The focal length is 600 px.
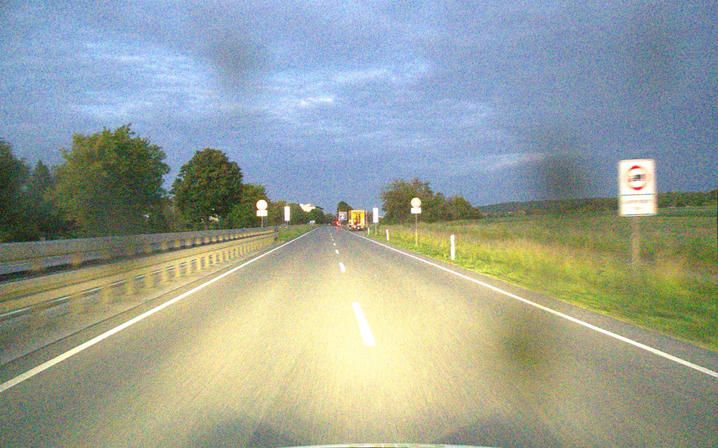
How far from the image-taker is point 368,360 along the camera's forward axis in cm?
677

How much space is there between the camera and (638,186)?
14.1 metres

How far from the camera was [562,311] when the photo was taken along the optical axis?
1066 cm

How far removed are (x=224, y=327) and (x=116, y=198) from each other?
47869 millimetres

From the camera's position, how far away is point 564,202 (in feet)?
47.9

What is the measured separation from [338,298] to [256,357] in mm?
5424

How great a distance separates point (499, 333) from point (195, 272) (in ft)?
38.9

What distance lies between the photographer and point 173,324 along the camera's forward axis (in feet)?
29.7

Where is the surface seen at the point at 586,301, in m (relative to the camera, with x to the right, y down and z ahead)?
(4.48, 1.57, 12.18)

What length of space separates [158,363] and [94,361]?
738mm

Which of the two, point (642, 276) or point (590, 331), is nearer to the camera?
point (590, 331)

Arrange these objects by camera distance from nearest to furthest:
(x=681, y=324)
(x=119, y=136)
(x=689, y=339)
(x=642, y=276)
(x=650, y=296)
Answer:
1. (x=689, y=339)
2. (x=681, y=324)
3. (x=650, y=296)
4. (x=642, y=276)
5. (x=119, y=136)

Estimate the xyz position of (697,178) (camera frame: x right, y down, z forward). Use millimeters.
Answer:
(7593, -914, 13766)

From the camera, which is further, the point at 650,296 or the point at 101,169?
the point at 101,169

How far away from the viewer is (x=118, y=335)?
321 inches

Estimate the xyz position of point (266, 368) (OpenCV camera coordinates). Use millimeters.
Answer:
(-1052, 1515, 6475)

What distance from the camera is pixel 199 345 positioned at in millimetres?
7502

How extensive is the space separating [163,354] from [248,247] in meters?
24.3

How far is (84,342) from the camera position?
7750 mm

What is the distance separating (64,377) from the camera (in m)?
5.92

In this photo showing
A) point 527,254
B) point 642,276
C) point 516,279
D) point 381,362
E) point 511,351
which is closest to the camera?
point 381,362

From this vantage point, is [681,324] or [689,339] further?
[681,324]

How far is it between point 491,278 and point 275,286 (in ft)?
20.5
